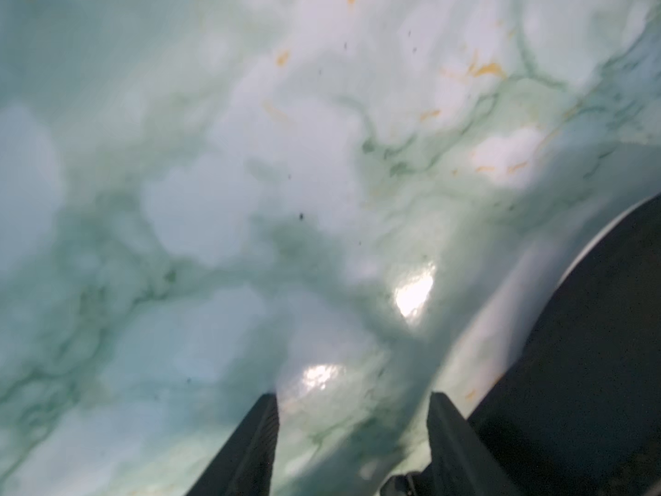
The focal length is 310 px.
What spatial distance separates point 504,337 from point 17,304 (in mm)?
141

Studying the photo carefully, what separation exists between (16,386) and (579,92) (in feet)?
0.563

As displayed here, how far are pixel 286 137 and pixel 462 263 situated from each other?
62 millimetres

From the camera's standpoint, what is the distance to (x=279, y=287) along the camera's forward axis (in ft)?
0.292

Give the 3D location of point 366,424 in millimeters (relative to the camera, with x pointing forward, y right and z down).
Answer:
(107, 13, 56)

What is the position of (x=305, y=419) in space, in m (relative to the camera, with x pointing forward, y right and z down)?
(0.103, -0.008, 0.052)

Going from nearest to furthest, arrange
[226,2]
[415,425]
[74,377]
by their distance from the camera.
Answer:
[226,2], [74,377], [415,425]

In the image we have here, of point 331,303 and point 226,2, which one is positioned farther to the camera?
point 331,303

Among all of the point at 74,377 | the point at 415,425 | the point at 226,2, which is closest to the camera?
the point at 226,2

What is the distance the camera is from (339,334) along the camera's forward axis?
96mm

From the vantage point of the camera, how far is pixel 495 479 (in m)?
0.063

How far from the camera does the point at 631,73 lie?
0.277 feet

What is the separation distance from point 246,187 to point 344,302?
0.041 m

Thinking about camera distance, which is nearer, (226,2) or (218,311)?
(226,2)

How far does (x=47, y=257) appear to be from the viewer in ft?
0.259

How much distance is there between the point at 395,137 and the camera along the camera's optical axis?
0.081m

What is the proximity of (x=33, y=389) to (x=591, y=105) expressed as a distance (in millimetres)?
172

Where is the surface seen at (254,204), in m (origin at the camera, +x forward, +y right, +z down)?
(0.081, -0.019, -0.011)

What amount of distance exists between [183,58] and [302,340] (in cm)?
7.4

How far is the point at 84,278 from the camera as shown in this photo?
0.081 metres

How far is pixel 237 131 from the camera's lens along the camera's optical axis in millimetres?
76

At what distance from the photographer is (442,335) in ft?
0.333
